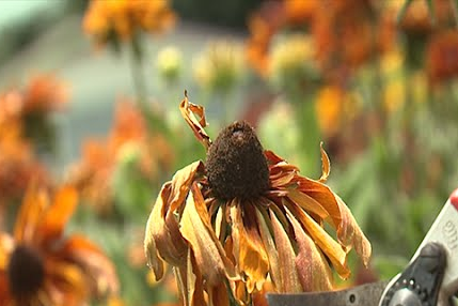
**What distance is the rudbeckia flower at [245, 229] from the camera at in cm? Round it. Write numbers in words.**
Sixty-four centimetres

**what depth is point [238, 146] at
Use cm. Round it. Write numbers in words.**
Sixty-six centimetres

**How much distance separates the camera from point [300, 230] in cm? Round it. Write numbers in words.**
Sixty-six centimetres

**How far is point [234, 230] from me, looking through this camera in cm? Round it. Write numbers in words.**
Sixty-four centimetres

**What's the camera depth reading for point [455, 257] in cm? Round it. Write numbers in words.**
Sixty-six centimetres

